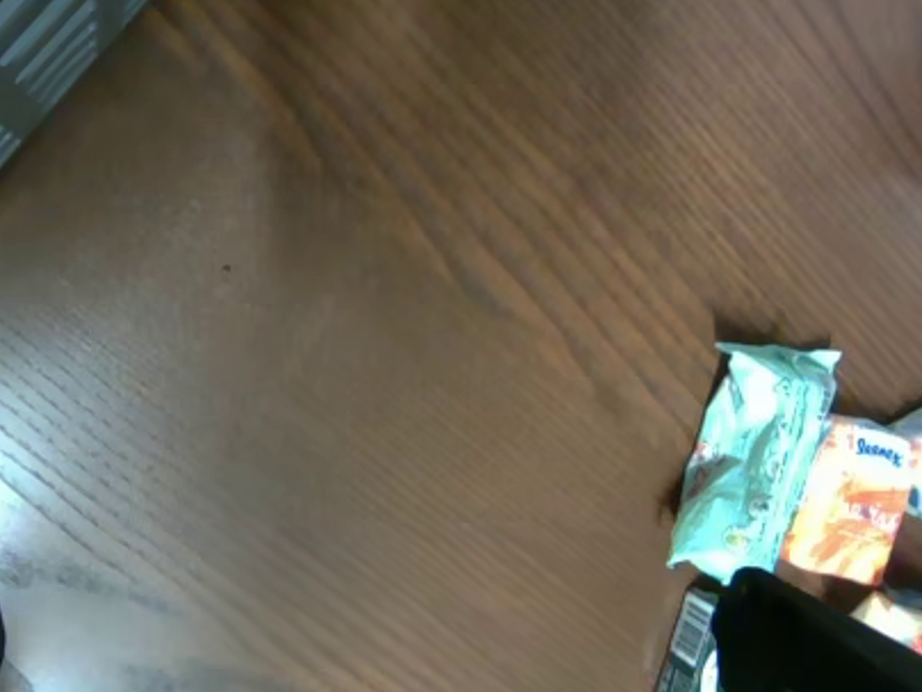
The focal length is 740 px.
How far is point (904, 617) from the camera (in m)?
0.364
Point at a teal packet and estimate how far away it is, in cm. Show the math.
Location: (761, 437)
Edge pixels: (722, 580), (781, 348)
Apparent size = sqrt((781 - 722)**2 + (580 - 348)**2) = 239 px
Real size ~ 10.9 cm
Depth = focal length * real size / apparent size = 740 * 10.9 / 239 = 33.7 cm
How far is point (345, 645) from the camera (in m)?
0.329
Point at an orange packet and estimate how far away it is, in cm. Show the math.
Location: (856, 489)
Edge pixels: (828, 574), (879, 427)
Apparent size = sqrt((879 - 828)**2 + (574 - 427)**2) = 156 px
Real size ~ 7.4 cm
Depth = focal length * real size / apparent size = 740 * 7.4 / 156 = 35.1 cm
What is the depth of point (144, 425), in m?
0.297
